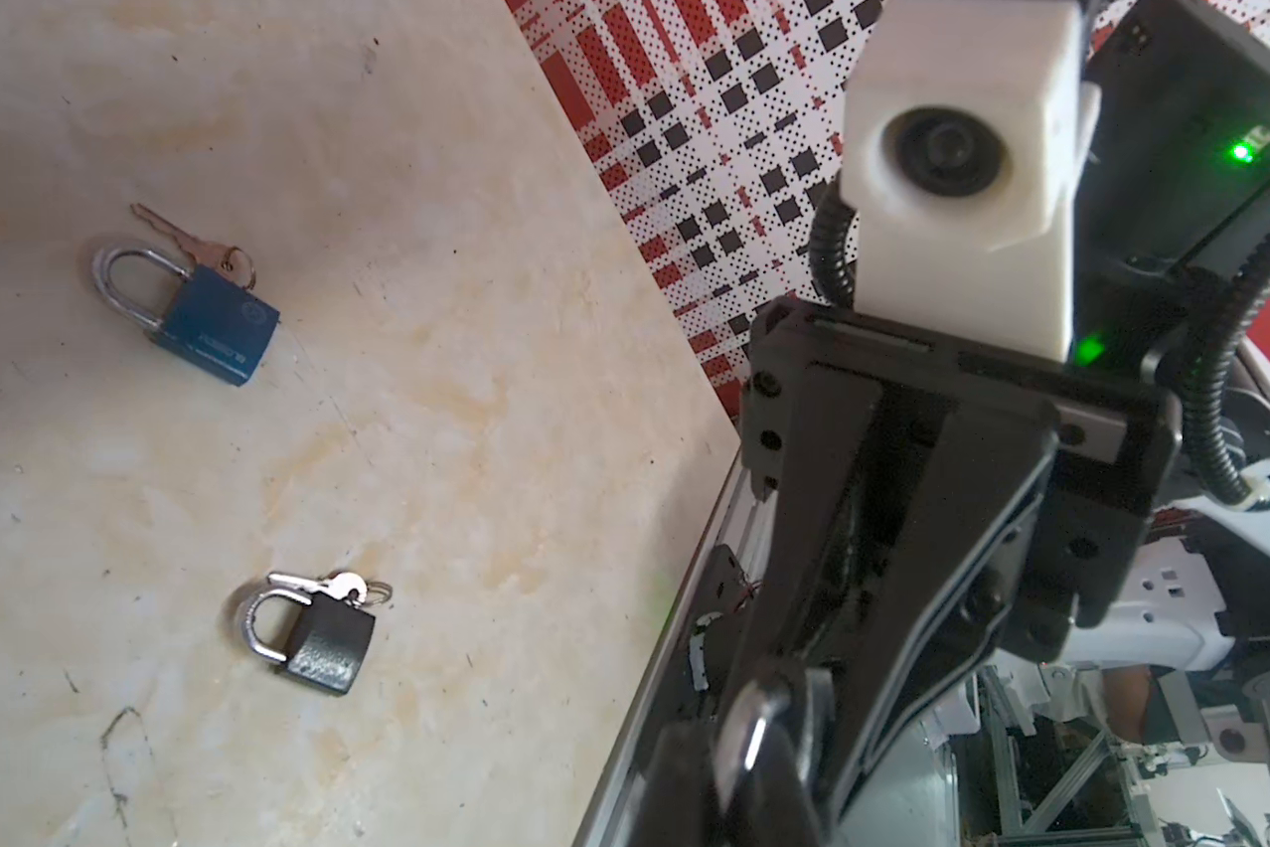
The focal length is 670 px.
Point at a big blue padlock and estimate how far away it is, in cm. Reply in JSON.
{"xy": [214, 326], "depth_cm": 27.2}
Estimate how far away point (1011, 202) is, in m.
0.109
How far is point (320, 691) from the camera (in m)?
0.276
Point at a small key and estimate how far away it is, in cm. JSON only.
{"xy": [227, 259], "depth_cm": 29.8}
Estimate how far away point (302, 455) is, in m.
0.301
